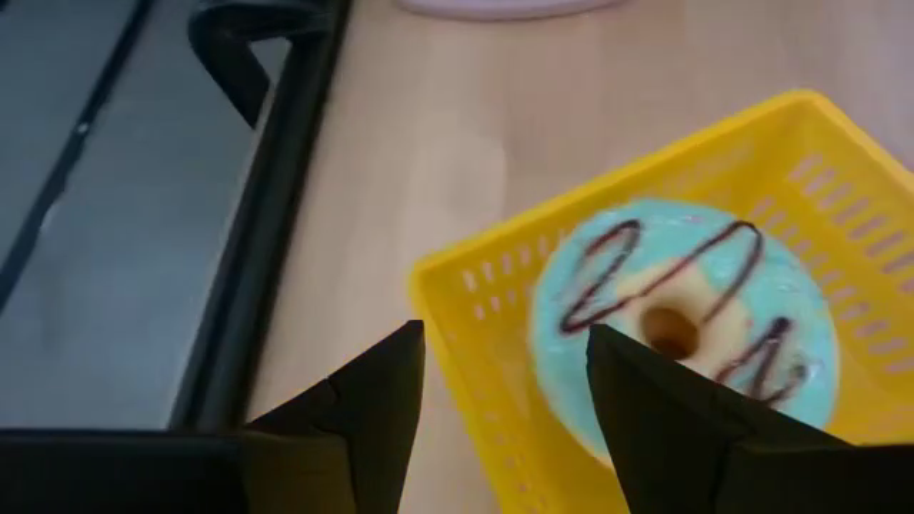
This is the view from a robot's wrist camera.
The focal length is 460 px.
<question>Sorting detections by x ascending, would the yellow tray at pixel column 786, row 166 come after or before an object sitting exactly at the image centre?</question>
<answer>after</answer>
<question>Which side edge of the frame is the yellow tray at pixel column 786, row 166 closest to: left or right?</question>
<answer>right</answer>
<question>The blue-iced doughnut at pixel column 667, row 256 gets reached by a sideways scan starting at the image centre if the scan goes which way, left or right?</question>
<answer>right</answer>
